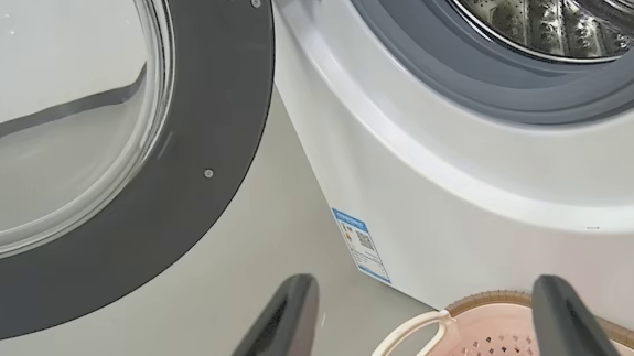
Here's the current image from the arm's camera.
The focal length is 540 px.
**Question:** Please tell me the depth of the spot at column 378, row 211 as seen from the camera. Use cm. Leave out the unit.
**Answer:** 61.8

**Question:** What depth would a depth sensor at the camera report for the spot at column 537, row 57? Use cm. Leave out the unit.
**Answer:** 45.6

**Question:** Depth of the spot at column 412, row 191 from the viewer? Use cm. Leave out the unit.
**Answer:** 53.8

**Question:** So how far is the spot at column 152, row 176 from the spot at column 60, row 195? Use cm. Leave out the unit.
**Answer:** 7.4

